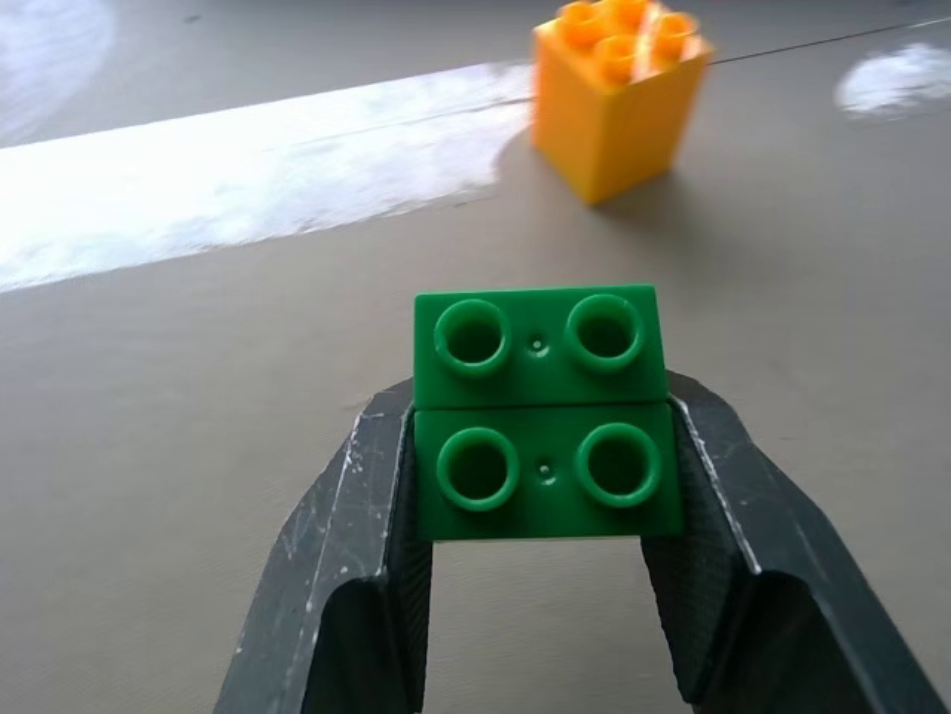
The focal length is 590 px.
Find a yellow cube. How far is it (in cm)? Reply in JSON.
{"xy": [618, 63], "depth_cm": 13.7}
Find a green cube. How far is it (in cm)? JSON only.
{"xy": [559, 345], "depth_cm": 7.6}
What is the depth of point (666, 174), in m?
0.166
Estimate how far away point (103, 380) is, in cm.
14.0
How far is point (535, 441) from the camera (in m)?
0.073
